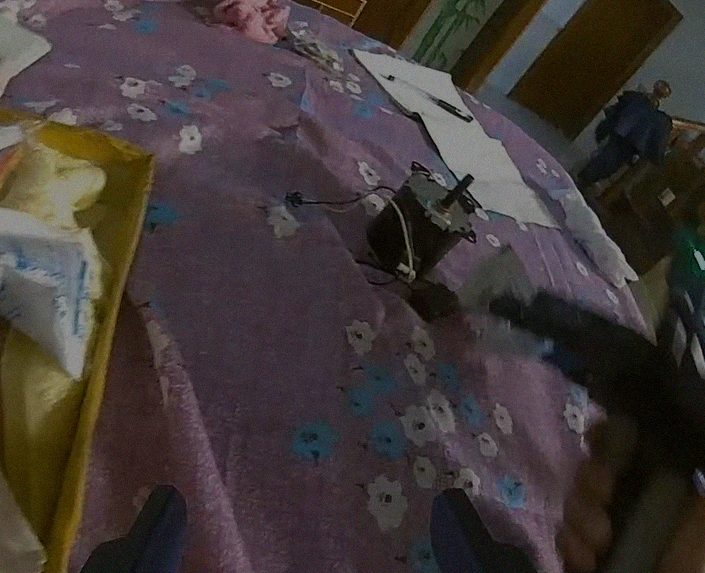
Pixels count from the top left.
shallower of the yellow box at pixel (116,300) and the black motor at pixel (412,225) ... The yellow box
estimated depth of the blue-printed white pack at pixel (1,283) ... 11.6 cm
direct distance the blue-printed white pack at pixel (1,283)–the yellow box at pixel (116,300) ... 5.0 cm
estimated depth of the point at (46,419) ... 12.5 cm
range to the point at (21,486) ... 11.4 cm
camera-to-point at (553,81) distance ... 420.2 cm
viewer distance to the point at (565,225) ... 63.3 cm
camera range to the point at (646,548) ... 17.2 cm
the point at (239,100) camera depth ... 39.0 cm
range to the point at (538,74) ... 419.1 cm
